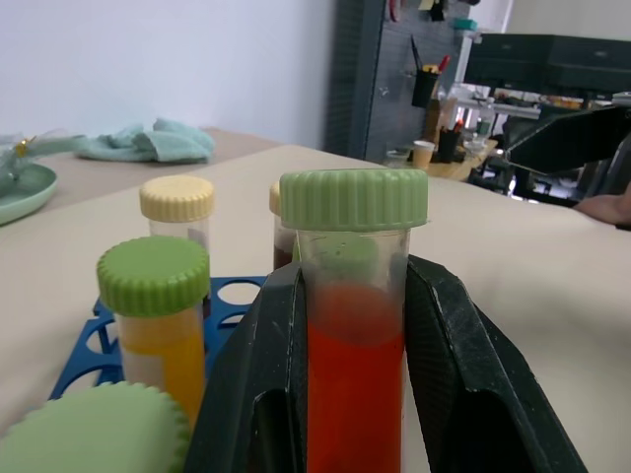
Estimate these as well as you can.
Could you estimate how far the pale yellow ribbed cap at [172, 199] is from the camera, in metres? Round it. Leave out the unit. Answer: 0.17
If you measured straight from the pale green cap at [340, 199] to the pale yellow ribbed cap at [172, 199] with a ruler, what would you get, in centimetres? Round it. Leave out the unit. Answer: 12
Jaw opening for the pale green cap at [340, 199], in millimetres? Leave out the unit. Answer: 12
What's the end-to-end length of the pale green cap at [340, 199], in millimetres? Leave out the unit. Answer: 30
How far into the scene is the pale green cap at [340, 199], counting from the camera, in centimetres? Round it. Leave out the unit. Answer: 8
